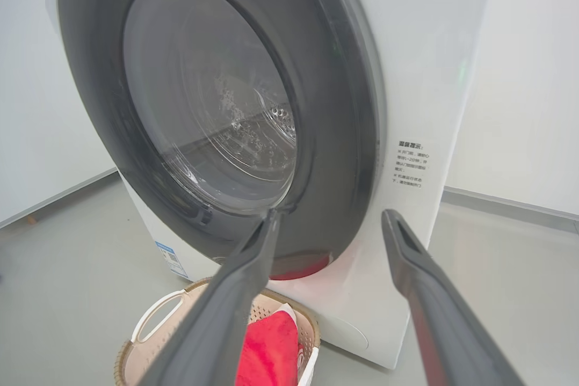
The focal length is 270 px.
Prompt: Looking at the picture, would you say the printed label is left or right of the white washing machine @ (302, 79)?
Response: Right

Prompt: right or left: where does the basket @ (139, 350) have to go to get to the white washing machine @ (302, 79)?
Response: Right

Prompt: The basket @ (139, 350) doesn't move, so does the white washing machine @ (302, 79) have to travel farther from the camera or closer to the camera to get to it?
Response: Farther

Prompt: Does sliding the printed label across to the basket @ (139, 350) bring it closer to the camera or take it farther from the camera?
Response: Farther

Prompt: To be placed on the basket @ (139, 350), does the printed label have to go down or up in the frame?
Response: Down

Prompt: So the gripper opens to 0.057 m. Is the printed label too wide for it? Yes or no?
Response: No

